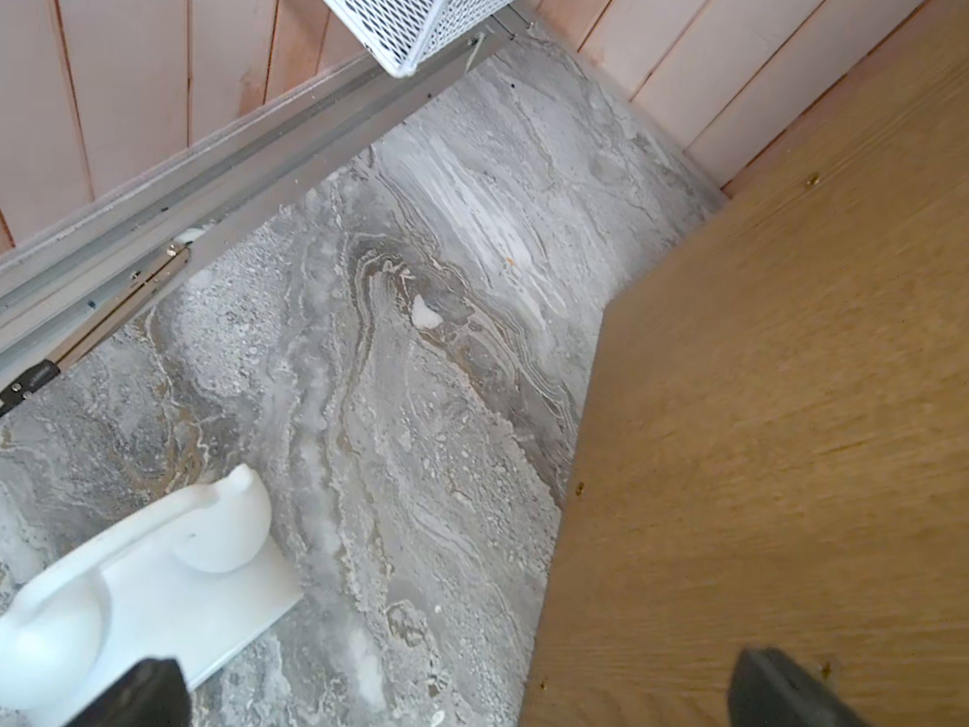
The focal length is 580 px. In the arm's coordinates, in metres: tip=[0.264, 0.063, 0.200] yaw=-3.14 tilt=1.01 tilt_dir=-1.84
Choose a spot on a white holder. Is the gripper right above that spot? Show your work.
White holder: at (181, 581)
Where the gripper would land: (291, 673)
Error right in the picture: about -0.048 m
Error up in the picture: about 0.023 m
Picture right, in the arm's axes = (cos(yaw), sin(yaw)) = (cos(-3.14), sin(-3.14)) = (-1.000, -0.002)
Picture up, in the arm's axes = (-sin(yaw), cos(yaw)) = (0.002, -1.000)
Move = error right * picture right + error up * picture up = -0.048 * (-1.000, -0.002) + 0.023 * (0.002, -1.000) = (0.048, -0.023) m
Goal = tip + move = (0.264, 0.063) + (0.048, -0.023) = (0.312, 0.040) m
Length of the move = sqrt(0.048^2 + (-0.023)^2) = 0.053 m
Lined up (within 0.02 m)? 0.053 >= 0.02, so no
